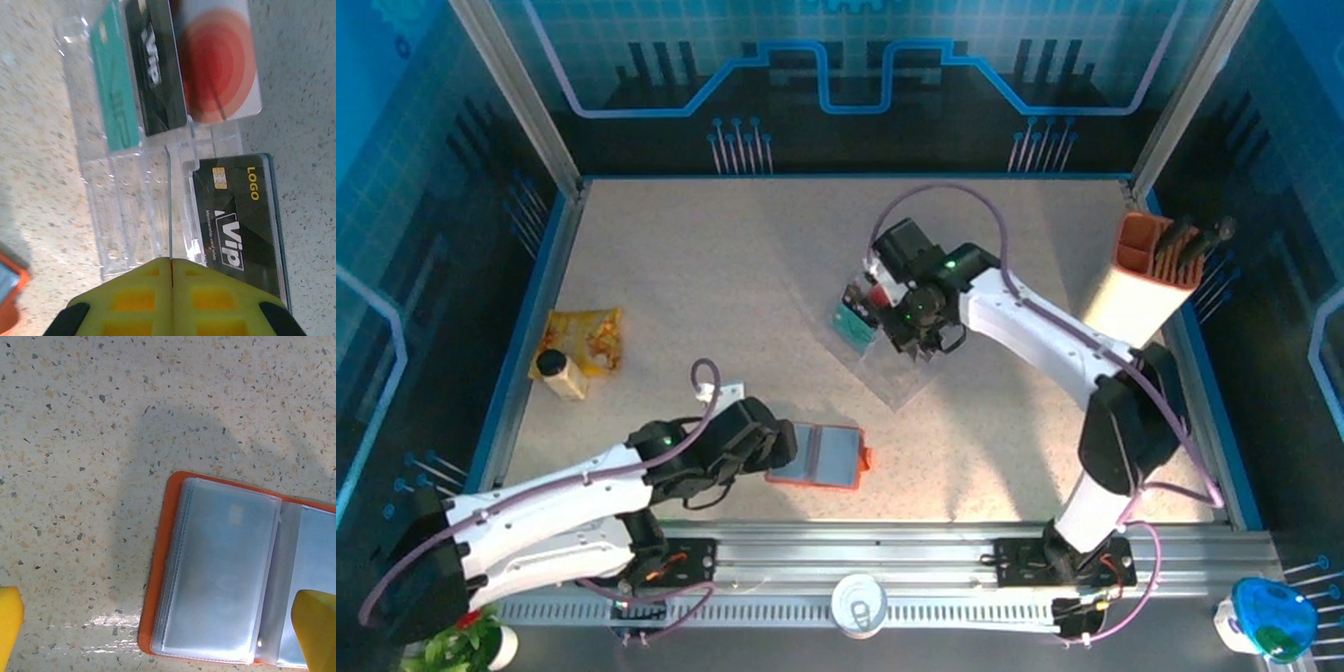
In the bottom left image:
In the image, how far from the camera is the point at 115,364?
5.79 inches

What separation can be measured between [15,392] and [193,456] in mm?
99

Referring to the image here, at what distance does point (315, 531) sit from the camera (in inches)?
6.70

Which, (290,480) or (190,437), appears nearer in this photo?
(190,437)

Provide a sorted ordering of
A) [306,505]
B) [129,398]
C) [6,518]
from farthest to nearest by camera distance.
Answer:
[306,505], [129,398], [6,518]

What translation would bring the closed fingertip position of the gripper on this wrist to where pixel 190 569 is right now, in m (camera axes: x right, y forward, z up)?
(0.016, 0.053, -0.001)

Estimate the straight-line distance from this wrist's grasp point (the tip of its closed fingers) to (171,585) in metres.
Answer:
0.052

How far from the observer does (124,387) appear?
0.486ft

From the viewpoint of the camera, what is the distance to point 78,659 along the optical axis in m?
0.137

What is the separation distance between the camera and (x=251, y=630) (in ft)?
0.507

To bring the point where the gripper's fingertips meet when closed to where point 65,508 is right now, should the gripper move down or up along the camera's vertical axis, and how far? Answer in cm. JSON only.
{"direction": "up", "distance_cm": 3.2}

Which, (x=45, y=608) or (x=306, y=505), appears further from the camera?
(x=306, y=505)

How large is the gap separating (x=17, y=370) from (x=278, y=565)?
0.578ft

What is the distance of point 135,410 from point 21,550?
9.5 cm

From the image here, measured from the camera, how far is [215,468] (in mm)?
163

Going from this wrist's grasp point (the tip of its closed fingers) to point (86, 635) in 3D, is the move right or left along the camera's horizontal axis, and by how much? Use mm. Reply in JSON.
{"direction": "left", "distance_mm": 38}

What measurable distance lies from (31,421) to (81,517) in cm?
5.5

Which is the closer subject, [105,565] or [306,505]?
[105,565]

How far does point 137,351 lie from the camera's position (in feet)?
0.495

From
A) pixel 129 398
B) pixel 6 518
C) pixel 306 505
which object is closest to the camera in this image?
pixel 6 518

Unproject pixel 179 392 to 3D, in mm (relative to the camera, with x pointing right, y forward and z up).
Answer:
(7, 158, 65)

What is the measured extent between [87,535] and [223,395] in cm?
11.5

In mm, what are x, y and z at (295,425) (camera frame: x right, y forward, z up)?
(83, 182, 51)

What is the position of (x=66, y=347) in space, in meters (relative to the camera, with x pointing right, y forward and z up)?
(-0.053, 0.139, 0.082)

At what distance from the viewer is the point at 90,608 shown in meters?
0.140

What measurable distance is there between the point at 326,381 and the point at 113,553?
18.2cm

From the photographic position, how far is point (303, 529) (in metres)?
0.167
